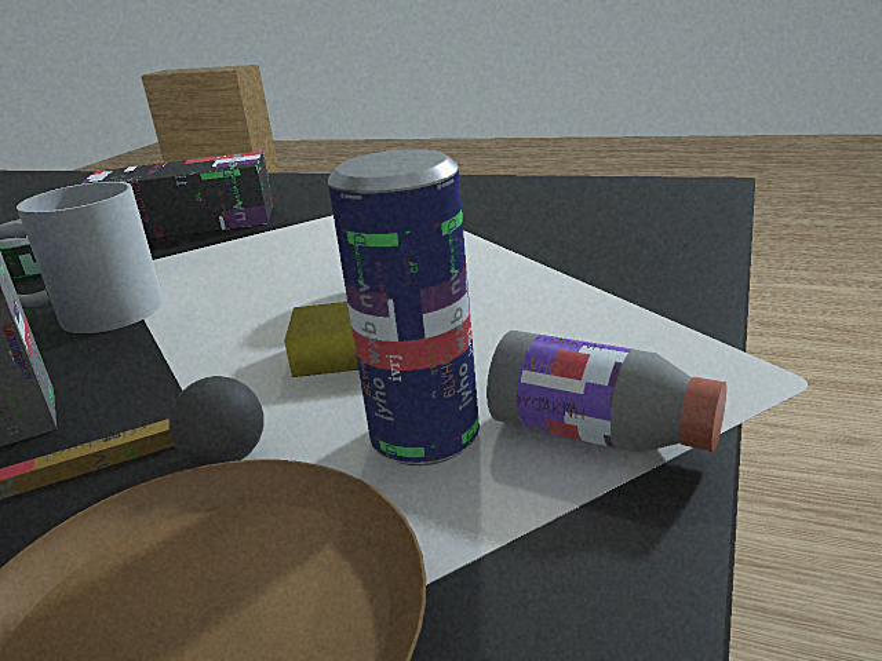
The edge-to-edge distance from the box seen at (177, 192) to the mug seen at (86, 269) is 13.8 cm.
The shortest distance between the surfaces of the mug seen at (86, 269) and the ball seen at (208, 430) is 18.4 cm.
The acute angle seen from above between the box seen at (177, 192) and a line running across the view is 8°.
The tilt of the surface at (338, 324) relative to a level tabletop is 0°.
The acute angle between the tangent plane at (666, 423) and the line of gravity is 7°.
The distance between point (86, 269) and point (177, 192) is 21.1 cm.
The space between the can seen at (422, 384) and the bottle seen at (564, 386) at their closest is 0.5 cm.
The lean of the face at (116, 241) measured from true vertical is 0°.
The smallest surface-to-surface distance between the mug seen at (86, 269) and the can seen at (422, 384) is 24.1 cm.
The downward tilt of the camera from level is 26°.
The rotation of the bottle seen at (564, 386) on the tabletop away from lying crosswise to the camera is 29°.
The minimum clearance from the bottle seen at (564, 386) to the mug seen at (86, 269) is 29.3 cm.
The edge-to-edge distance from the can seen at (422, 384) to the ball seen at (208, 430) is 4.8 cm.
